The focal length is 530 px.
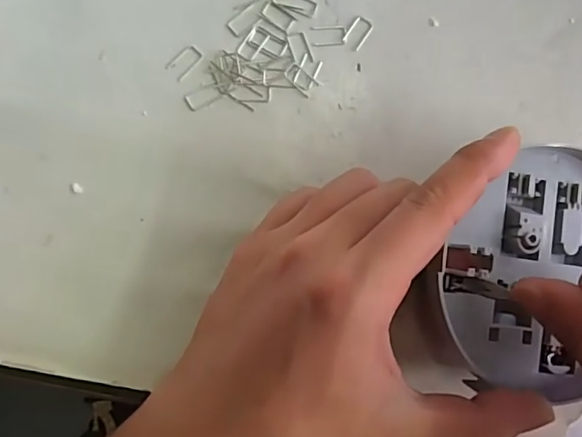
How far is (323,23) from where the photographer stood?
0.241m

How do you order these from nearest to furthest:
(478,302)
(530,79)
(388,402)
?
(388,402) → (478,302) → (530,79)

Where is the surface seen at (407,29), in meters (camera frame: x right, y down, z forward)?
(0.054, -0.088, 0.238)

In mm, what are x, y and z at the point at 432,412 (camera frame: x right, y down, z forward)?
(50, 69, 183)

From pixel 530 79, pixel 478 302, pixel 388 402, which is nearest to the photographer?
pixel 388 402

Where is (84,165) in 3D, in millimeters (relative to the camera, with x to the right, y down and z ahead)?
(-89, -24, 245)

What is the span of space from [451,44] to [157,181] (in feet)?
0.486

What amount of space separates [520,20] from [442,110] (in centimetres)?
5.9

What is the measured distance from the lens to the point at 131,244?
0.241 meters

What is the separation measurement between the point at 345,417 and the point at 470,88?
6.10 inches

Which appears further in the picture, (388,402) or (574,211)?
(574,211)

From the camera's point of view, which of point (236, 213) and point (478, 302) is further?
point (236, 213)

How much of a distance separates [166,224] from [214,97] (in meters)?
0.060

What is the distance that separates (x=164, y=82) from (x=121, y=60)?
0.83 inches

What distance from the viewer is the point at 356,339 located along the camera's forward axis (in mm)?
170

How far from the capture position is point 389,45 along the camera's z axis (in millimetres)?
239

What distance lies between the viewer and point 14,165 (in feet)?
0.805

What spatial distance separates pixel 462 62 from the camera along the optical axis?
0.776ft

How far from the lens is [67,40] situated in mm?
248

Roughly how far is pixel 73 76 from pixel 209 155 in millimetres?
69

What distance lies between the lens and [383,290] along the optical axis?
6.72 inches

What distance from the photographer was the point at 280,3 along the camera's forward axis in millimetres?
242

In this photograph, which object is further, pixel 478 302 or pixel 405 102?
pixel 405 102
